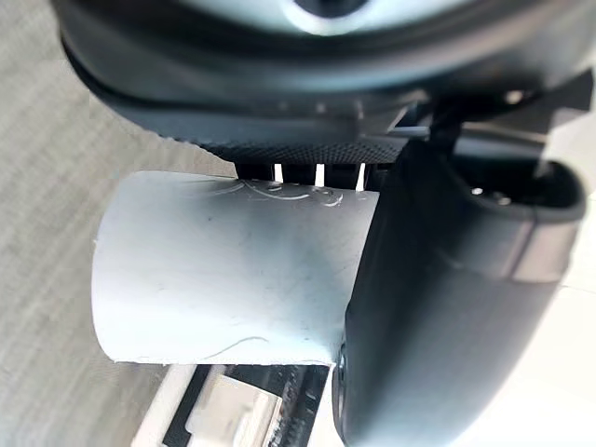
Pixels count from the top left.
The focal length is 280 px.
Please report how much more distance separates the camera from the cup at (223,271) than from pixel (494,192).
~3.6 cm.
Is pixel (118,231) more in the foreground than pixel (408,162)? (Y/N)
N.
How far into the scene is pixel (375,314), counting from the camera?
~6.0 cm.
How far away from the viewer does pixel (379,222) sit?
~6.1 cm.
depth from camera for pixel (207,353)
~9.0 cm.
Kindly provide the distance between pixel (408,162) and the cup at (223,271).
~6.0 cm.
